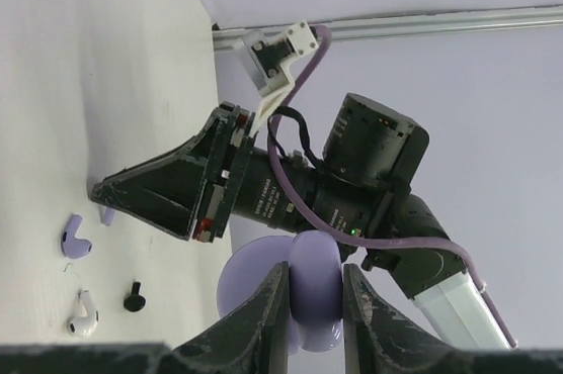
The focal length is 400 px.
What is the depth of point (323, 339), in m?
0.143
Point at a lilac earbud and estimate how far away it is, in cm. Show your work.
Pixel: (76, 249)
Edges: (67, 222), (80, 257)
Span in the image = √((80 - 67)² + (257 - 222)²) = 37 px
True span ≈ 2.6 cm
Distance from the camera = focal length · true span / span in the image = 400 · 2.6 / 37 = 28.1 cm
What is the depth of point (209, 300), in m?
0.584
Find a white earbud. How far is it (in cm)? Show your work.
Pixel: (80, 325)
Edges: (77, 335), (92, 300)
Span in the image = √((92 - 77)² + (335 - 300)²) = 38 px
True span ≈ 2.5 cm
Distance from the camera = focal length · true span / span in the image = 400 · 2.5 / 38 = 26.3 cm
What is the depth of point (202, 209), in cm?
29.1
